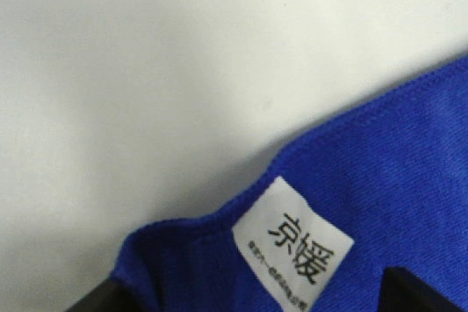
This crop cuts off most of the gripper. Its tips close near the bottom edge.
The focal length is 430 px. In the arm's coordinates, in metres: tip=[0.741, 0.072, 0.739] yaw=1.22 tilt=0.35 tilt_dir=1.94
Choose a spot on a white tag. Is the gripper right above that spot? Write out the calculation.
White tag: at (291, 248)
Going straight down, the gripper lands at: (249, 289)
Offset right in the picture ≈ 0.013 m
Offset up in the picture ≈ 0.012 m
Picture right, in the arm's axes = (cos(yaw), sin(yaw)) = (cos(1.22), sin(1.22)) = (0.344, 0.939)
Picture up, in the arm's axes = (-sin(yaw), cos(yaw)) = (-0.939, 0.344)
Move = offset right × picture right + offset up × picture up = 0.013 × (0.344, 0.939) + 0.012 × (-0.939, 0.344) = (-0.007, 0.016) m
New position = tip + move = (0.741, 0.072) + (-0.007, 0.016) = (0.734, 0.088) m
Length of the move = √((-0.007)² + 0.016²) = 0.017 m
Lined up (within 0.02 m)? 0.017 < 0.02, so yes
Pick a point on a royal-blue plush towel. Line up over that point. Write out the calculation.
Royal-blue plush towel: at (424, 175)
Going straight down, the gripper lands at: (249, 289)
Offset right in the picture ≈ 0.058 m
Offset up in the picture ≈ 0.033 m
Picture right, in the arm's axes = (cos(yaw), sin(yaw)) = (cos(1.22), sin(1.22)) = (0.344, 0.939)
Picture up, in the arm's axes = (-sin(yaw), cos(yaw)) = (-0.939, 0.344)
Move = offset right × picture right + offset up × picture up = 0.058 × (0.344, 0.939) + 0.033 × (-0.939, 0.344) = (-0.011, 0.066) m
New position = tip + move = (0.741, 0.072) + (-0.011, 0.066) = (0.730, 0.138) m
Length of the move = √((-0.011)² + 0.066²) = 0.067 m
Lined up to begin with (within 0.02 m)? 0.067 ≥ 0.02, so no
